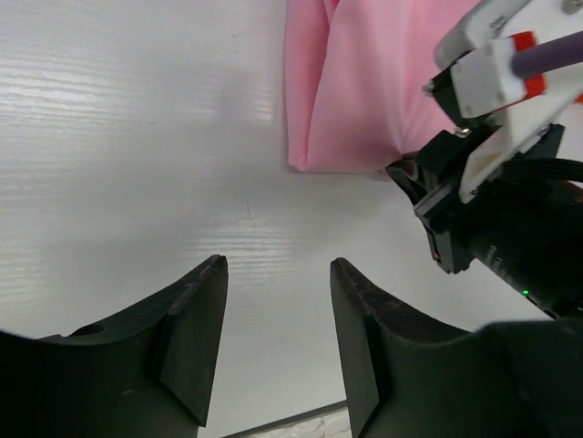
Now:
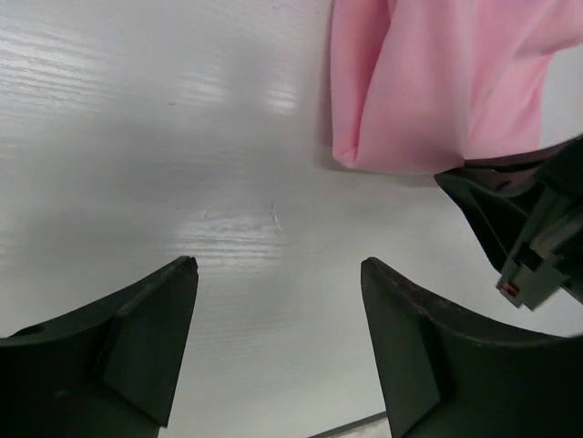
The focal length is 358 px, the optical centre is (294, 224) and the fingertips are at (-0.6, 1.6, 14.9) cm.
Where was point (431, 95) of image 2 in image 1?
[364, 97]
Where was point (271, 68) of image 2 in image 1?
[237, 89]
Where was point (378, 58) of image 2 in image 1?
[323, 72]
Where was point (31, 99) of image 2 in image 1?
[38, 129]
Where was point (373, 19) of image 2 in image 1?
[317, 38]
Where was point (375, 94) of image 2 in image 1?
[322, 104]
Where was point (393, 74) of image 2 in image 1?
[335, 86]
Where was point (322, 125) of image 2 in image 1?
[285, 135]
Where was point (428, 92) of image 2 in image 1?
[362, 95]
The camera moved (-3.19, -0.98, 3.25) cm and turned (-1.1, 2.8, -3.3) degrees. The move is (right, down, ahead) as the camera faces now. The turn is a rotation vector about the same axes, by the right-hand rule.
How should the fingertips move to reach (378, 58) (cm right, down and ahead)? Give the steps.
Same point in image 1: (323, 72)
Lens distortion: small
With the camera's turn undone = (323, 72) rotated by (1.1, -2.8, 3.3) degrees = (315, 66)
Shift in x = 315 − 378 = -63 px
Pixels from centre = 315 − 294 = 21 px
Depth = (focal length × move right − pixels from centre × move ahead) / shift = (358 × (-3.19) − 21 × 3.25) / (-63) = (-1142.02 − 68.25) / (-63) = -1210.27 / (-63) = 19.2 cm
Right of the camera = (x − centre x) × depth / focal length = (378 − 294) × 19.2 / 358 = 4.5 cm
Down from the camera = (y − centre y) × depth / focal length = (58 − 224) × 19.2 / 358 = -8.9 cm
From the fingertips = (right, down, depth) − fingertips = (4.5, -8.9, 19.2) − (-0.6, 1.6, 14.9) = (5.1, -10.5, 4.3) cm
If I closed now, would that point be between the fingertips? no
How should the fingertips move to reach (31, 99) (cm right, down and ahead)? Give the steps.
Same point in image 1: (38, 129)
Lens distortion: small, but the shift is too small to rely on once the turn is undone
Depth ≈ 14.8 cm
Right of the camera = (x − centre x) × depth / focal length = (31 − 294) × 14.8 / 358 = -10.9 cm
Down from the camera = (y − centre y) × depth / focal length = (99 − 224) × 14.8 / 358 = -5.2 cm
From the fingertips = (right, down, depth) − fingertips = (-10.9, -5.2, 14.8) − (-0.6, 1.6, 14.9) = (-10.3, -6.8, -0.1) cm
If I closed now, would that point be between the fingertips? no
